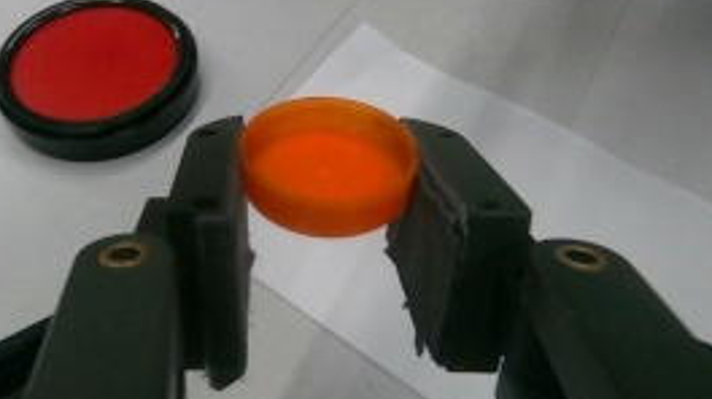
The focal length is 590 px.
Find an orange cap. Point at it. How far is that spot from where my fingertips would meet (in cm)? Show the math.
Where the fingertips would meet: pixel (306, 198), depth ≈ 10.8 cm
Orange cap: pixel (330, 160), depth ≈ 8.6 cm
Forward = object depth - fingertip depth = 8.6 - 10.8 = -2.2 cm
Right of the fingertips ≈ 0.3 cm
Down from the fingertips ≈ -0.5 cm
Distance = √(forward² + right² + down²) = √((-2.2)² + 0.3² + (-0.5)²) = 2.3 cm
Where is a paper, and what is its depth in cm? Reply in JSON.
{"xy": [600, 203], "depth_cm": 18.0}
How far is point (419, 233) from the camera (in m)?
0.089
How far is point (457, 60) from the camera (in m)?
0.213
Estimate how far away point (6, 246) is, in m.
0.173
